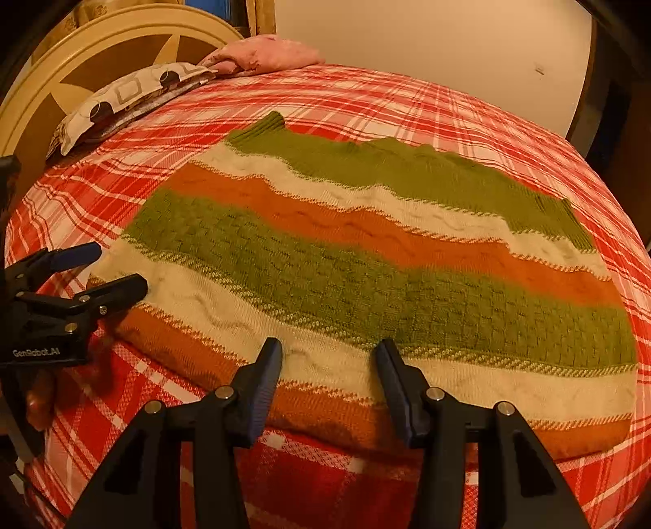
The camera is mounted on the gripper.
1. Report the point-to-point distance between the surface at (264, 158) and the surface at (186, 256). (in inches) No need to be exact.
Roughly 5 in
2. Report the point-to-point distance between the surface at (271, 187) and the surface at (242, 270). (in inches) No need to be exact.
Roughly 3 in
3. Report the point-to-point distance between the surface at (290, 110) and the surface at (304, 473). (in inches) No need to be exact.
Roughly 17 in
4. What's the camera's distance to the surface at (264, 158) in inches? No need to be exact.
Roughly 8 in
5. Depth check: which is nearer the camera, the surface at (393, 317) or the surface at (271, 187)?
The surface at (393, 317)
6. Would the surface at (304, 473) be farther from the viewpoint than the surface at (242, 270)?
No
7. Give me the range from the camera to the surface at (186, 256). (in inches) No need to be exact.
Roughly 5 in
